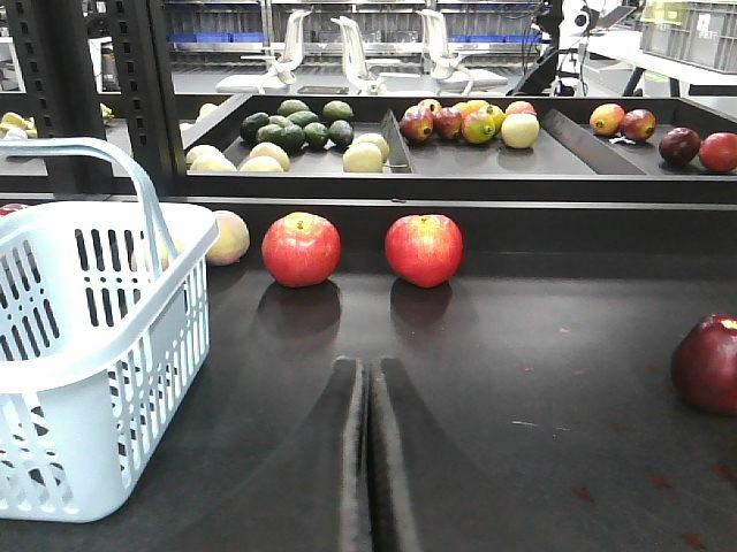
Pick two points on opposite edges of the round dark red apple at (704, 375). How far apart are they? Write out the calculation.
Real span ≈ 7.9 cm
Opposite edges: (704, 319), (704, 409)
Apparent span = 409 − 319 = 90 px
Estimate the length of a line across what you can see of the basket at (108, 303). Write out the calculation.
Real span ≈ 25.5 cm
Opposite edges: (108, 144), (108, 513)
Apparent span = 513 − 144 = 369 px
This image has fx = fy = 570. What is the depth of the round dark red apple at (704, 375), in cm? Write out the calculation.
Depth = focal length × real span ÷ apparent span = 570 × 7.9 ÷ 90 = 50.0 cm
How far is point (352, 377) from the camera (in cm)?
10.5
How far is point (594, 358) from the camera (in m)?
0.589
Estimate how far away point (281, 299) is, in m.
0.703
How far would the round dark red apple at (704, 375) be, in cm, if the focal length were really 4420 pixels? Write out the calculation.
Depth = focal length × real span ÷ apparent span = 4420 × 7.9 ÷ 90 = 388.0 cm
